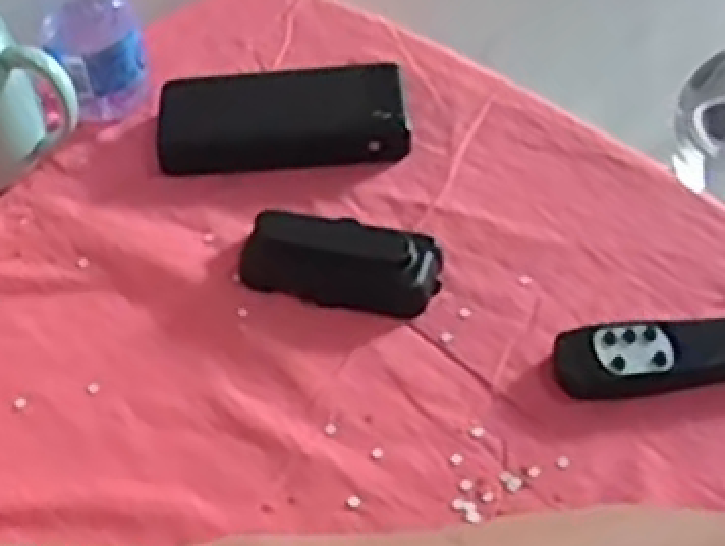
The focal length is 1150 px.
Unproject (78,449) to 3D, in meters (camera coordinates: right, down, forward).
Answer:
(-0.143, 0.088, 0.569)

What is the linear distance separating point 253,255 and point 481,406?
0.505ft

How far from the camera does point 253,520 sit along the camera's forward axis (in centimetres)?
53.9

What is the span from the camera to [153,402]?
588 mm

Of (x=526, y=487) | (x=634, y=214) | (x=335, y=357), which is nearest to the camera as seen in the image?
(x=526, y=487)

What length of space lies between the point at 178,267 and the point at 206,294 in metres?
0.025

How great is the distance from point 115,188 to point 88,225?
37 millimetres

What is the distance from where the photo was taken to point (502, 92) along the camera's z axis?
74.1 centimetres

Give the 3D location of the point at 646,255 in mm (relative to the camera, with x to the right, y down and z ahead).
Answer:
(155, -10, 646)

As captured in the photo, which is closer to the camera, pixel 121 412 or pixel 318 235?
pixel 121 412

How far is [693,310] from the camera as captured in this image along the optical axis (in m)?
0.622

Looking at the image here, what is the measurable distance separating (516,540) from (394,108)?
0.381 m

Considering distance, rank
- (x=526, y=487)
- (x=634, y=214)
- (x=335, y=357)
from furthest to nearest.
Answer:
(x=634, y=214) → (x=335, y=357) → (x=526, y=487)

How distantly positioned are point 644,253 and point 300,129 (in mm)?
221

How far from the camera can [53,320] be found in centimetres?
62.8

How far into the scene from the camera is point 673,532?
40.4 cm

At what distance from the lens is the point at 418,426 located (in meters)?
0.576

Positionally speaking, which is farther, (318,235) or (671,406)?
(318,235)

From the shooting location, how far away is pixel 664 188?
68.0 centimetres

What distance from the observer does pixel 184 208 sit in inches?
26.53

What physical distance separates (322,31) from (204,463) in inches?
14.36

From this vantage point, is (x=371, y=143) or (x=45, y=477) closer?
(x=45, y=477)

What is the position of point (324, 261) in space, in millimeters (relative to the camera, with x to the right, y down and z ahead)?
(-21, -6, 628)
